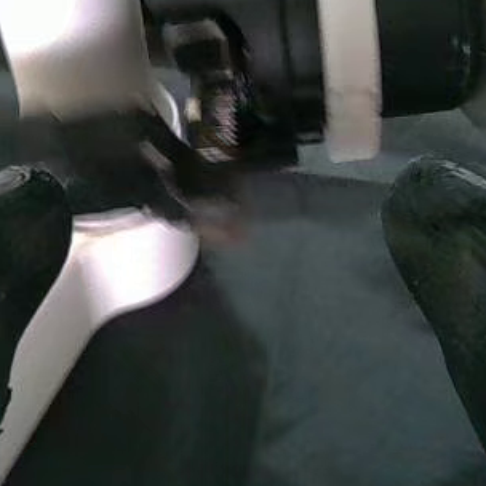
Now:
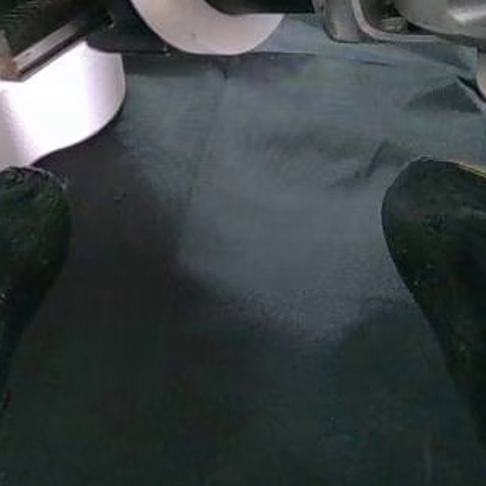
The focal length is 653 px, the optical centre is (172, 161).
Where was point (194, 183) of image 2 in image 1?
[268, 340]
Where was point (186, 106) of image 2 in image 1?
[259, 255]
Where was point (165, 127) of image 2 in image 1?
[239, 276]
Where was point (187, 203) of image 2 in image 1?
[262, 363]
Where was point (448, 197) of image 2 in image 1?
on the gripper
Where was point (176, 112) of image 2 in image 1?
[250, 261]
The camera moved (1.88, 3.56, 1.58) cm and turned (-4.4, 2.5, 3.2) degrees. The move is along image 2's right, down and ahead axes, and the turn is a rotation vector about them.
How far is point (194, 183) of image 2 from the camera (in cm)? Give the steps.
Same point in image 1: (268, 340)
Lens distortion: small
Without the rotation = (268, 340) rotated by (4.4, -2.5, -3.2) degrees = (246, 282)
Parallax in y = 282 - 183 = 99 px
Pixels from centre = 282 - 161 = 121 px
Depth = (focal length · move down - pixels from centre · move ahead) / parallax = (653 · 3.56 - 121 · 1.58) / 99 = (2324.68 - 191.18) / 99 = 2133.5 / 99 = 21.6 cm
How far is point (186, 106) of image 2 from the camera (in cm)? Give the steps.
Same point in image 1: (259, 255)
Lens distortion: small
Without the rotation = (259, 255) rotated by (4.4, -2.5, -3.2) degrees = (233, 200)
Parallax in y = 200 - 106 = 94 px
Pixels from centre = 200 - 161 = 39 px
Depth = (focal length · move down - pixels from centre · move ahead) / parallax = (653 · 3.56 - 39 · 1.58) / 94 = (2324.68 - 61.62) / 94 = 2263.06 / 94 = 24.1 cm
